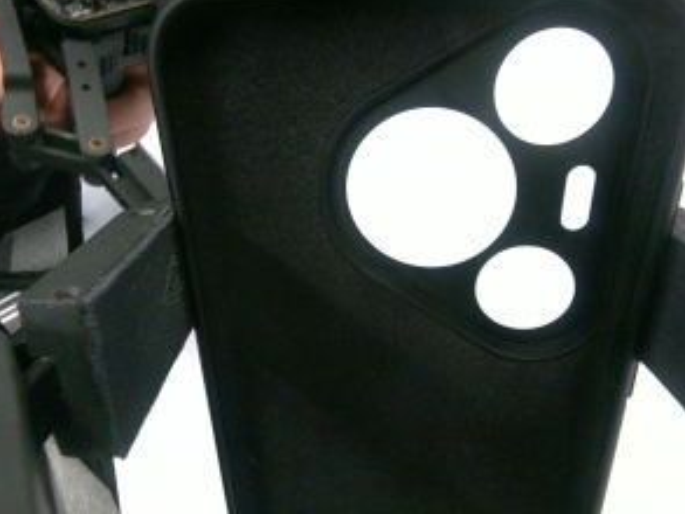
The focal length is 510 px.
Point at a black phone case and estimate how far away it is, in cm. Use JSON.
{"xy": [398, 407], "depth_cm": 9.6}
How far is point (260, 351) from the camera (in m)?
0.094
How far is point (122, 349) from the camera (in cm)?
7.2
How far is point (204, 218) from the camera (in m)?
0.086
